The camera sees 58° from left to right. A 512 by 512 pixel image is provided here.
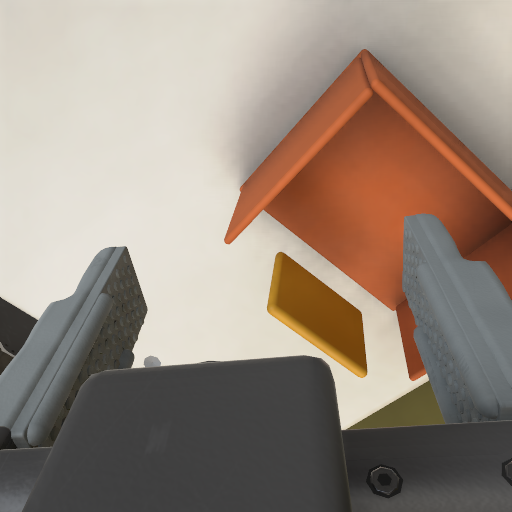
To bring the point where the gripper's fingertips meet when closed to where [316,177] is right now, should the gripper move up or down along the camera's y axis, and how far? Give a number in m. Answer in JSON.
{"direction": "up", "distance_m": 0.047}

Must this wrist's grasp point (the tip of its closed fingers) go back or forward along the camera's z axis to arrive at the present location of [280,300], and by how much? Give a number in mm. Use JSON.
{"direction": "forward", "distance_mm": 61}

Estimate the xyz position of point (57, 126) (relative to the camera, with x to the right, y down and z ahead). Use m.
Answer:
(-0.114, -0.074, 0.265)

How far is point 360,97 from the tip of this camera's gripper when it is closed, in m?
0.073

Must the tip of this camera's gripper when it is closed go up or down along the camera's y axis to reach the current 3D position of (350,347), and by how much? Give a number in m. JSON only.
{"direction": "down", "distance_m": 0.043}

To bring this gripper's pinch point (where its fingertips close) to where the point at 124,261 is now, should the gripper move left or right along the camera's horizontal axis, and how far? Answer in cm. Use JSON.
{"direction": "left", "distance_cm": 4.7}

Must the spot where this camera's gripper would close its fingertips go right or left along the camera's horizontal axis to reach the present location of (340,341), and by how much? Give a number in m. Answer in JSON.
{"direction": "right", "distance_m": 0.039}

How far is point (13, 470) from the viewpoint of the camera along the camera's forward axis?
0.073 m

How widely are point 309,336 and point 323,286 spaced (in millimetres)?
45

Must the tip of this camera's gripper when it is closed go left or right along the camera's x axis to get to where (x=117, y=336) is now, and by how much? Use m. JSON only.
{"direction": "left", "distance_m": 0.046}

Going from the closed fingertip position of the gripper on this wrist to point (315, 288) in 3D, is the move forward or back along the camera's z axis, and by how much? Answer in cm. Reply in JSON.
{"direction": "forward", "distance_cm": 9.2}

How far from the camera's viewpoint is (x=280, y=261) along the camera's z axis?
0.245 meters

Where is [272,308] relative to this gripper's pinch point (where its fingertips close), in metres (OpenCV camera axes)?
(0.004, 0.021, 0.056)

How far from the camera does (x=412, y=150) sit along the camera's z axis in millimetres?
242

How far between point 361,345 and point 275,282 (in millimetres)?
59

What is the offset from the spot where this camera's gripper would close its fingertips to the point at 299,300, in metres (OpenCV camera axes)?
(0.018, 0.019, 0.073)

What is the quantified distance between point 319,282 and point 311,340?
0.149 ft

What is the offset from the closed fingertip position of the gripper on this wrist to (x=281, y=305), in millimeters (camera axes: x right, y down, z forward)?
(8, 20, 59)

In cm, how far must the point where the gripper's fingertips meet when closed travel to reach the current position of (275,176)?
6.2

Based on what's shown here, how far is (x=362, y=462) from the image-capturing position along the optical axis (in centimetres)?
6.6
